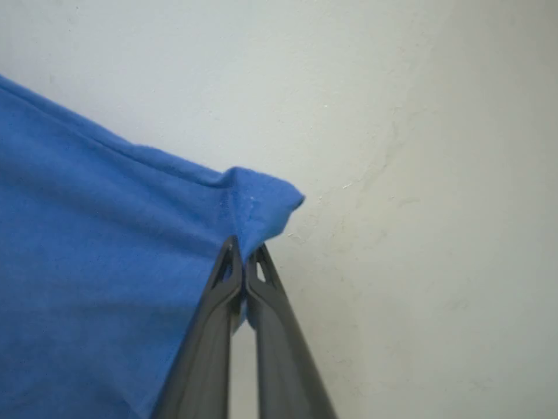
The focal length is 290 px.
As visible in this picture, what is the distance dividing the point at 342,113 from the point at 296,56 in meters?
0.042

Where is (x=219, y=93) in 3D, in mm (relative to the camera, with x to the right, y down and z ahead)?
(-35, -68, 170)

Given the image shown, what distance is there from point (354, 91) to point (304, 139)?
40 mm

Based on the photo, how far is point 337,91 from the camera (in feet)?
0.590

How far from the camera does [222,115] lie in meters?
0.171

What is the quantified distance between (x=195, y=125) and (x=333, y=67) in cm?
8.8

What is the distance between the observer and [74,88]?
155mm

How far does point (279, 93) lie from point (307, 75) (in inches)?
0.75

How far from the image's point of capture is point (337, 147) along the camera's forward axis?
0.185 m

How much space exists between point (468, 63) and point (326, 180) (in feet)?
0.361

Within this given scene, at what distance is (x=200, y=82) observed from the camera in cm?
16.7

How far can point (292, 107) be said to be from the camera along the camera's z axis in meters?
0.177

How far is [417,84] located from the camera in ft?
0.613

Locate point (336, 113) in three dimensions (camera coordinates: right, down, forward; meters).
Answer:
(0.034, -0.058, 0.182)

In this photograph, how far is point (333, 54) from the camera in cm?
17.7

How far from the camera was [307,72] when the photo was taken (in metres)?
0.176

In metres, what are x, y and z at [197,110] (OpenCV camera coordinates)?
(-0.048, -0.058, 0.169)
